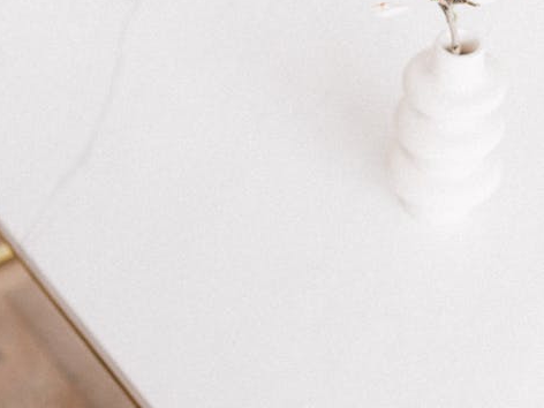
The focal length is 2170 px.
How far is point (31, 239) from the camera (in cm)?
153.5
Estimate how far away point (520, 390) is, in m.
1.427
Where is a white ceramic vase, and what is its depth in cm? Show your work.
Pixel: (448, 133)
Edges: (437, 223), (461, 35)
Span in the image = √((461 − 437)² + (223 − 35)²) = 190 px
Actual span ≈ 12.7 cm
Distance = focal length × actual span / span in the image = 2170 × 12.7 / 190 = 145.0 cm
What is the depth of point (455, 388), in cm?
143.3
